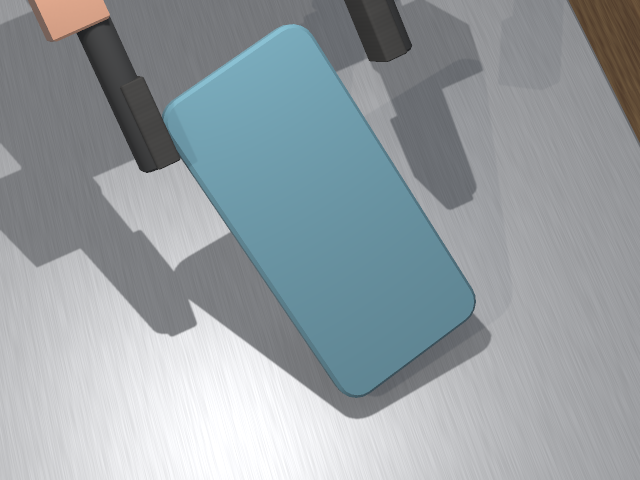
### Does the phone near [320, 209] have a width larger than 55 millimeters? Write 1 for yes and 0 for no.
1

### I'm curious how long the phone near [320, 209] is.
150 millimeters

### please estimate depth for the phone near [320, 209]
586 millimeters

